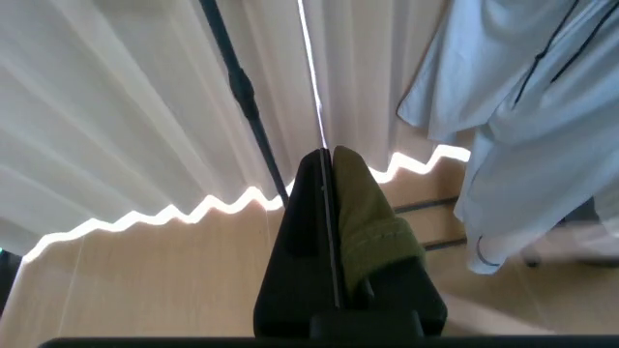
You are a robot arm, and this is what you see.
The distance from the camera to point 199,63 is 75.2 cm.
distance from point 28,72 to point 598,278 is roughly 168.2 cm
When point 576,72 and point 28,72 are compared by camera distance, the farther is point 28,72.
